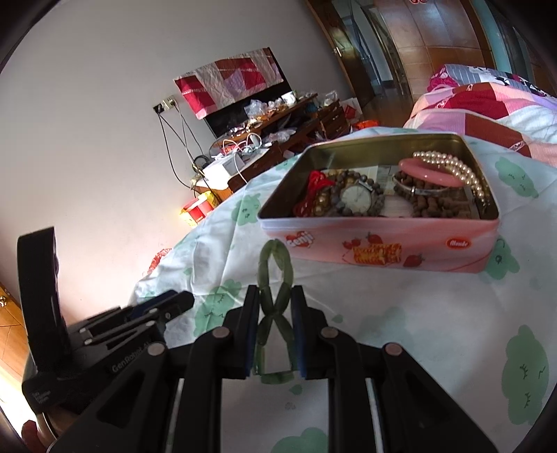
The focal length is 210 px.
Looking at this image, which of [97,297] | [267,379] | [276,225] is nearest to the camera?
[267,379]

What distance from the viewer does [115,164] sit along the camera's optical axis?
103.6 centimetres

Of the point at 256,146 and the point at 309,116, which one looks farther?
the point at 309,116

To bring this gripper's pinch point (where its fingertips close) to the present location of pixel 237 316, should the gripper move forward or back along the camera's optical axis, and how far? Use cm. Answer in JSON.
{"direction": "back", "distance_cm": 3.6}

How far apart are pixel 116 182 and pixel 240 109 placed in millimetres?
1001

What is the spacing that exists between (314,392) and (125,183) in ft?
4.836

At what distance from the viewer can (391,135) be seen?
195mm

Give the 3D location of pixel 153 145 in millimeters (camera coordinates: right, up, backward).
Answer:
(-785, 614, -1170)

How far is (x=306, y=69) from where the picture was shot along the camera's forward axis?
176.4 centimetres

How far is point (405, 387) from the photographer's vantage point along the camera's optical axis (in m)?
0.045

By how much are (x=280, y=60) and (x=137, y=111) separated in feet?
4.613

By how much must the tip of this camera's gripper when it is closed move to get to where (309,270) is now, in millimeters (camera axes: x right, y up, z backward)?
(31, 9, -48)

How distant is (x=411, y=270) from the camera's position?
130 mm

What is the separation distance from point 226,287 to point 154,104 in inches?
58.88

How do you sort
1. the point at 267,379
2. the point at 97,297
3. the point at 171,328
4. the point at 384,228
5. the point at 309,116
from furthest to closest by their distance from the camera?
the point at 309,116
the point at 97,297
the point at 171,328
the point at 384,228
the point at 267,379

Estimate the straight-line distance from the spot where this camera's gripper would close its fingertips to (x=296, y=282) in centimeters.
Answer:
4.9

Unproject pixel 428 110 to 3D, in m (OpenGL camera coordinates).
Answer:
(0.419, 0.342, -0.379)

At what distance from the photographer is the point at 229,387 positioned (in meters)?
0.125

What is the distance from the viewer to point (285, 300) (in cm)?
11.8

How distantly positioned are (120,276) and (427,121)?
176.5 centimetres

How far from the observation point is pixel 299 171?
241 millimetres

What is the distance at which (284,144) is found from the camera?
1308 mm

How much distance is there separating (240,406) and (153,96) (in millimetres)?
1635

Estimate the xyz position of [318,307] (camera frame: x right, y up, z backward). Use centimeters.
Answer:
(3.4, -5.1, -14.8)

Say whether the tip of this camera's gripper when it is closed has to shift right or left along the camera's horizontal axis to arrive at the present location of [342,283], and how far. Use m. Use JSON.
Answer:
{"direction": "right", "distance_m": 0.053}

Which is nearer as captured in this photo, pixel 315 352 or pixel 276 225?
pixel 315 352

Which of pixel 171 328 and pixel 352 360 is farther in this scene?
pixel 171 328
